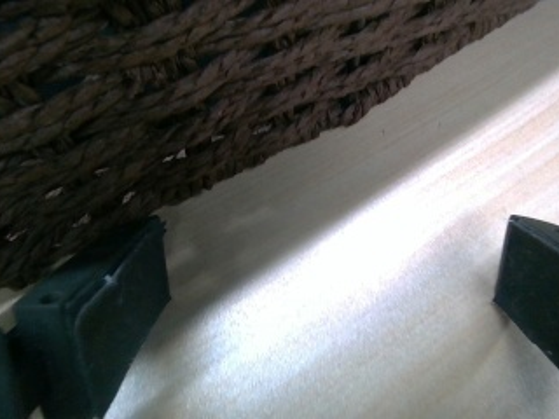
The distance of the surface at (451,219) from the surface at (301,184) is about 4.5 cm.
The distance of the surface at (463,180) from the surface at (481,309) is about 3.9 cm.
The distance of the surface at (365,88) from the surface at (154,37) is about 6.9 cm.
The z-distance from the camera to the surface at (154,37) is 6.5 cm.
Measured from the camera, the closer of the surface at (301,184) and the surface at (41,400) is the surface at (41,400).
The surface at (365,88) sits 11.5 cm from the camera.
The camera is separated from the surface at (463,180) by 11.3 cm.
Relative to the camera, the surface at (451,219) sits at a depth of 10.7 cm.
